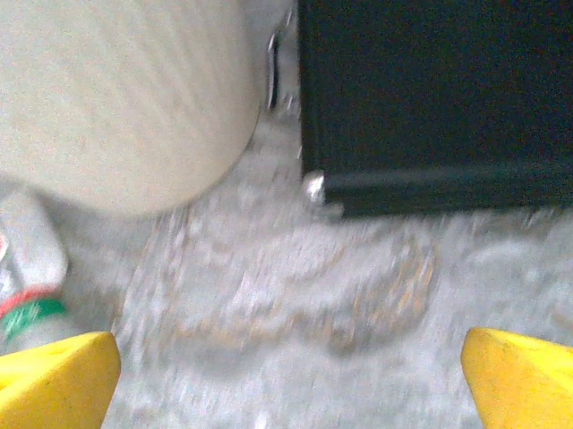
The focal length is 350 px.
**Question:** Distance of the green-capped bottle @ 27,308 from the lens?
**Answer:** ~24.7 cm

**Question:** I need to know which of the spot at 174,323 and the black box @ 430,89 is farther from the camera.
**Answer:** the spot at 174,323

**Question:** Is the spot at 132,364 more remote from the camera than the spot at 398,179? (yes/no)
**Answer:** yes

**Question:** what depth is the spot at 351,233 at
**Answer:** ~27.5 cm

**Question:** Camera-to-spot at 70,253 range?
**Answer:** ~30.9 cm

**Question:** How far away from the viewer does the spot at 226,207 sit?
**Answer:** ~30.0 cm

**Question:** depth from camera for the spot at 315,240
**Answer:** ~27.7 cm

